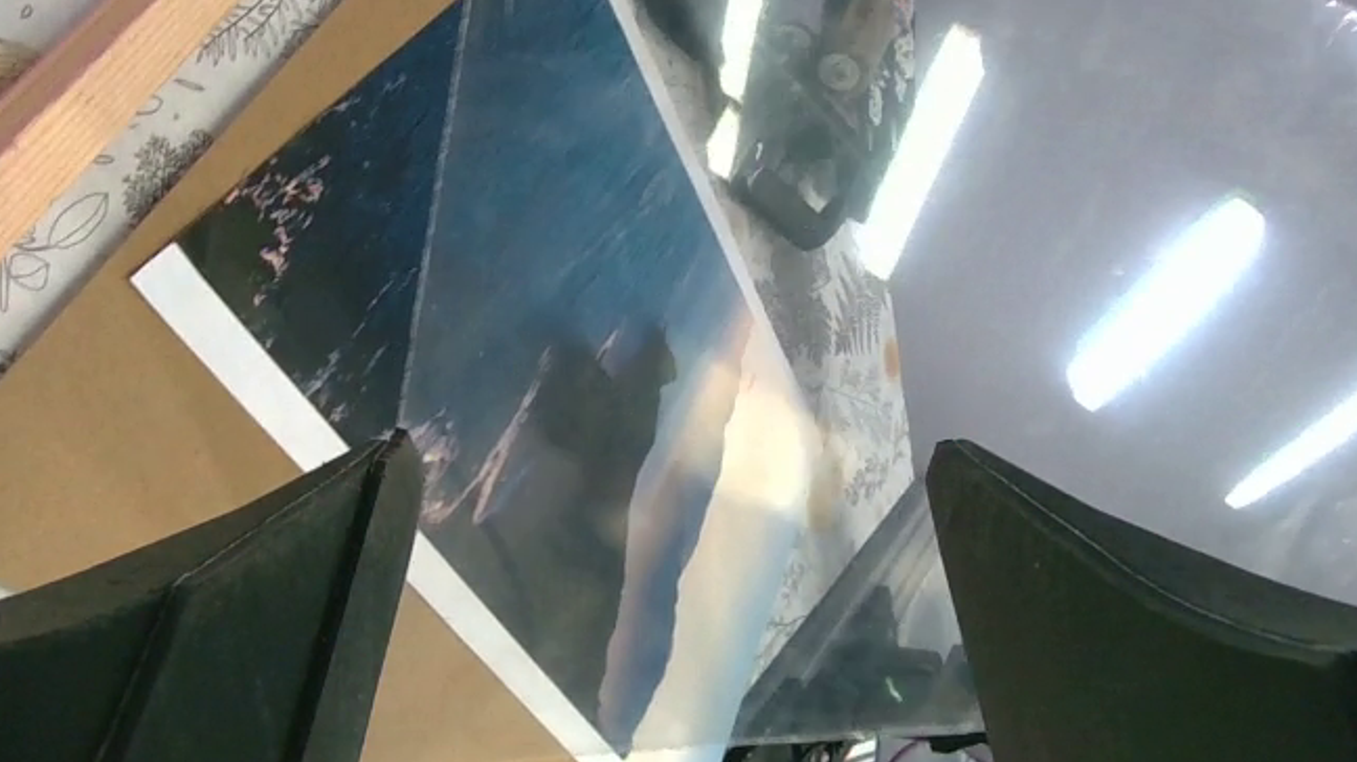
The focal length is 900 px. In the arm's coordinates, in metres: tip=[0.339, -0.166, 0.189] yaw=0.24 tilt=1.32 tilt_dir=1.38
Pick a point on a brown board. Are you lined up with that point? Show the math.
Brown board: pixel (109, 451)
Going straight down, the gripper lands at: (117, 472)
Error right in the image ≈ -0.003 m
Error up in the image ≈ 0.006 m
Image right, in the arm's axes = (cos(yaw), sin(yaw)) = (cos(0.24), sin(0.24)) = (0.971, 0.238)
Image up, in the arm's axes = (-sin(yaw), cos(yaw)) = (-0.238, 0.971)
Move = error right × image right + error up × image up = -0.003 × (0.971, 0.238) + 0.006 × (-0.238, 0.971) = (-0.004, 0.005) m
New position = tip + move = (0.339, -0.166) + (-0.004, 0.005) = (0.335, -0.161) m
Distance to move = √((-0.004)² + 0.005²) = 0.006 m
Lined up (within 0.02 m)? 0.006 < 0.02, so yes
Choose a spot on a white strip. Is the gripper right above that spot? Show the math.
White strip: pixel (172, 285)
Going straight down, the gripper lands at: (117, 472)
Error right in the image ≈ 0.008 m
Error up in the image ≈ 0.052 m
Image right, in the arm's axes = (cos(yaw), sin(yaw)) = (cos(0.24), sin(0.24)) = (0.971, 0.238)
Image up, in the arm's axes = (-sin(yaw), cos(yaw)) = (-0.238, 0.971)
Move = error right × image right + error up × image up = 0.008 × (0.971, 0.238) + 0.052 × (-0.238, 0.971) = (-0.005, 0.052) m
New position = tip + move = (0.339, -0.166) + (-0.005, 0.052) = (0.334, -0.114) m
Distance to move = √((-0.005)² + 0.052²) = 0.052 m
Lined up (within 0.02 m)? 0.052 ≥ 0.02, so no
